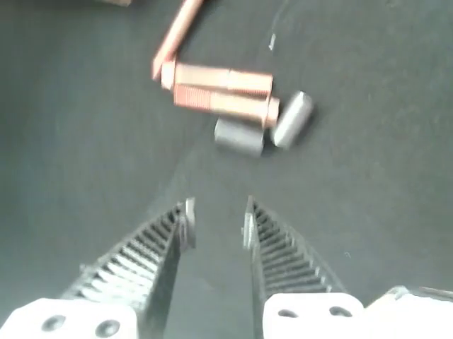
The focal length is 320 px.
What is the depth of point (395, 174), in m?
0.22
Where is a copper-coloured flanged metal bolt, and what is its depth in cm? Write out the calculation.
Pixel: (177, 73)
Edge pixels: (162, 73), (271, 80)
Apparent span = sqrt((271 - 162)**2 + (80 - 73)**2) = 109 px
Real span ~ 7.3 cm
Depth = focal length * real span / apparent span = 320 * 7.3 / 109 = 21.4 cm
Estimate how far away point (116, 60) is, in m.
0.23
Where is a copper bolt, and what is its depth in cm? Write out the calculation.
Pixel: (249, 109)
Edge pixels: (174, 100), (277, 113)
Apparent span = sqrt((277 - 174)**2 + (113 - 100)**2) = 104 px
Real span ~ 7.2 cm
Depth = focal length * real span / apparent span = 320 * 7.2 / 104 = 22.2 cm
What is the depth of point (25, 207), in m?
0.28
